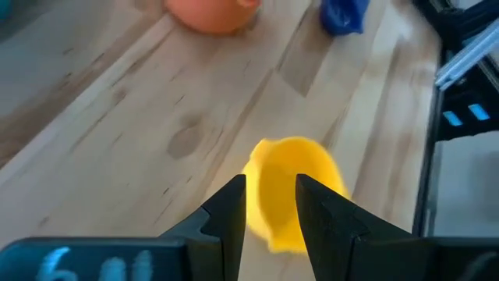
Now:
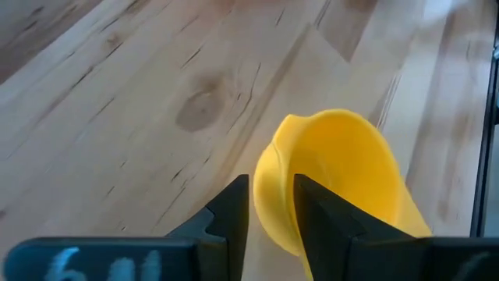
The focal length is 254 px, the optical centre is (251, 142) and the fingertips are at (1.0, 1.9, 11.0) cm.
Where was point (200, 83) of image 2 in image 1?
[184, 121]
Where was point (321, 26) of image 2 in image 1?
[281, 70]
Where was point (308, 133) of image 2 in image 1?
[275, 155]
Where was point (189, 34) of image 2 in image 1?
[176, 84]
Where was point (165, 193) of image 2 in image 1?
[157, 206]
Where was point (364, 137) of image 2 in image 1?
[317, 159]
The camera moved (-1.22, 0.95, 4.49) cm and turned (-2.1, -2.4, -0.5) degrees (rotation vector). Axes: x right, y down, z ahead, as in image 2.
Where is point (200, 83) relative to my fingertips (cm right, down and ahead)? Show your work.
In image 1: (184, 121)
Lens distortion: small
With the camera's turn undone = (184, 121) rotated by (2.1, 2.4, 0.5) degrees = (195, 111)
Shift in y = 111 - 83 = 28 px
Pixels from centre = 111 - 142 = -31 px
Depth = (focal length × move down - pixels from centre × move ahead) / shift = (254 × 0.95 - (-31) × 4.49) / 28 = (241.3 - (-139.19)) / 28 = 380.49 / 28 = 13.6 cm
Right of the camera = (x - centre x) × depth / focal length = (200 - 251) × 13.6 / 254 = -2.7 cm
Down from the camera = (y - centre y) × depth / focal length = (83 - 142) × 13.6 / 254 = -3.2 cm
Offset = (right, down, depth) - fingertips = (-2.7, -3.2, 13.6) - (1.0, 1.9, 11.0) = (-3.7, -5.1, 2.6) cm
Would closing now pinch that exact spot? no
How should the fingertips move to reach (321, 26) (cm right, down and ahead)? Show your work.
In image 1: (281, 70)
Lens distortion: small
With the camera's turn undone = (281, 70) rotated by (2.1, 2.4, 0.5) degrees = (293, 60)
Shift in y = 60 - 26 = 34 px
Pixels from centre = 60 - 142 = -82 px
Depth = (focal length × move down - pixels from centre × move ahead) / shift = (254 × 0.95 - (-82) × 4.49) / 34 = (241.3 - (-368.18)) / 34 = 609.48 / 34 = 17.9 cm
Right of the camera = (x - centre x) × depth / focal length = (321 - 251) × 17.9 / 254 = 4.9 cm
Down from the camera = (y - centre y) × depth / focal length = (26 - 142) × 17.9 / 254 = -8.2 cm
Offset = (right, down, depth) - fingertips = (4.9, -8.2, 17.9) - (1.0, 1.9, 11.0) = (3.9, -10.1, 6.9) cm
Would closing now pinch that exact spot? no
